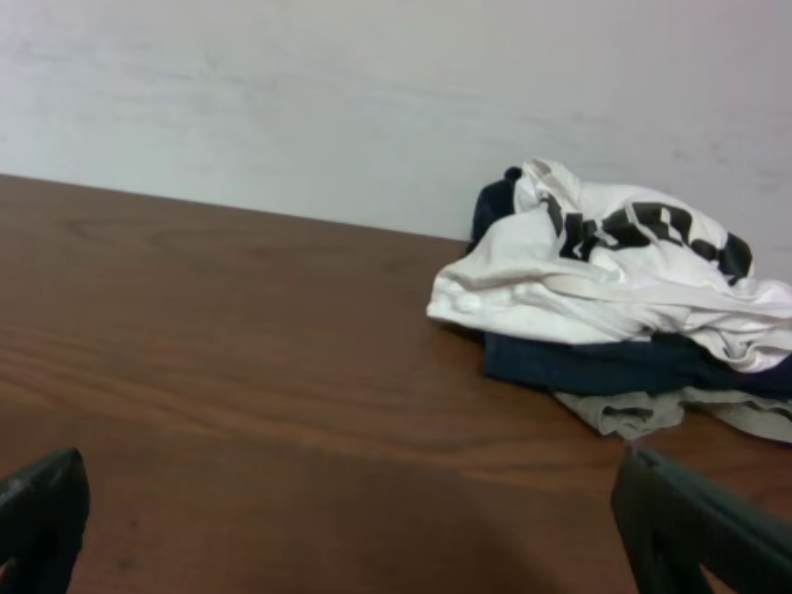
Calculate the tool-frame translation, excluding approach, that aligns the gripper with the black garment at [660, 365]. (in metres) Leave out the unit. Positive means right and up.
+0.211, -0.121
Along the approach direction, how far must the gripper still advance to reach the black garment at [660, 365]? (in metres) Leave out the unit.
0.237
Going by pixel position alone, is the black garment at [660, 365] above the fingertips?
yes
